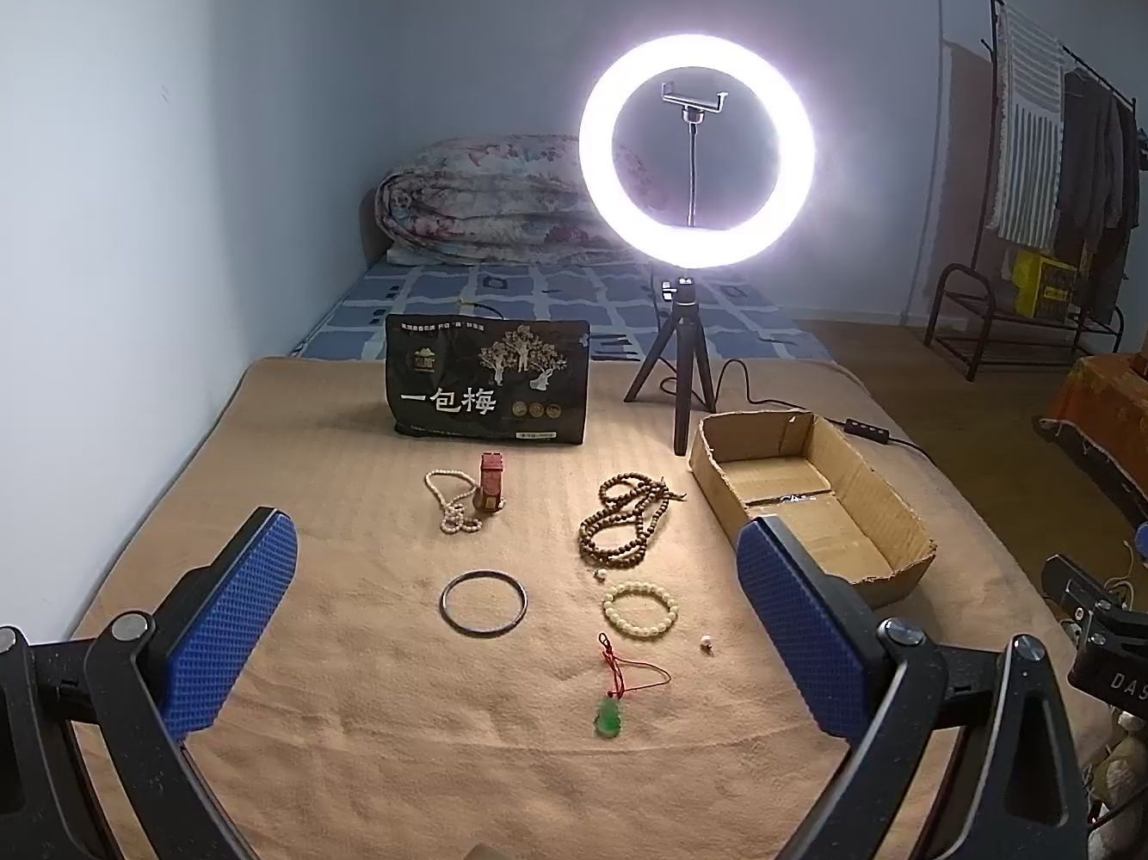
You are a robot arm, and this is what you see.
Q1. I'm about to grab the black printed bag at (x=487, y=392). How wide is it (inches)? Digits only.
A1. 5.6

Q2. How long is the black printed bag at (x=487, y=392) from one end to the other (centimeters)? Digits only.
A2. 23.6

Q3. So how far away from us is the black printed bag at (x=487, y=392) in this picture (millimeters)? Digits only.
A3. 612

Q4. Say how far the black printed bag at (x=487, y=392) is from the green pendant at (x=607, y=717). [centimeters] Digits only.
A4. 38.4

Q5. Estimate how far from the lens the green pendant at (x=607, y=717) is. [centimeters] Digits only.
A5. 31.0

